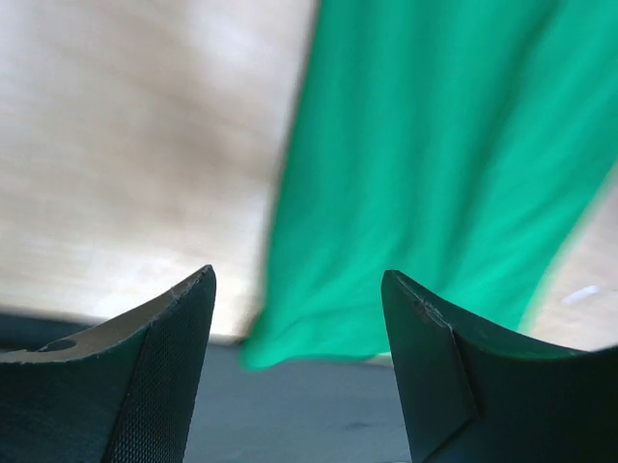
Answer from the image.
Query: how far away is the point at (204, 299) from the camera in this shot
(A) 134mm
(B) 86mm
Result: A
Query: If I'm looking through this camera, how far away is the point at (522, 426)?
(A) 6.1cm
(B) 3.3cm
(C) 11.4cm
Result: A
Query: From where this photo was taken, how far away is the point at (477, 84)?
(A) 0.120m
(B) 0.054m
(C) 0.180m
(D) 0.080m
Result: C
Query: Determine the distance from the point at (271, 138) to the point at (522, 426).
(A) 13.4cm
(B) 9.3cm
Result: A
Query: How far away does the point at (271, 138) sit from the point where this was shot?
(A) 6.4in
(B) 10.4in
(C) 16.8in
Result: A
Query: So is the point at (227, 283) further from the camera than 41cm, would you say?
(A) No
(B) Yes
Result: A
